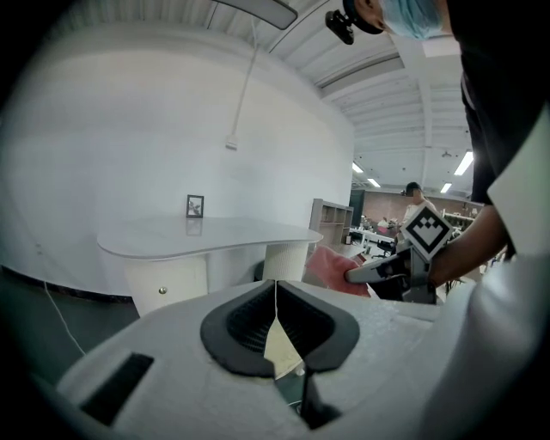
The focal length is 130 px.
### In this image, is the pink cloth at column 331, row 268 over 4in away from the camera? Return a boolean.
true

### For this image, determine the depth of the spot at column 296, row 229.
It's roughly 0.92m from the lens.

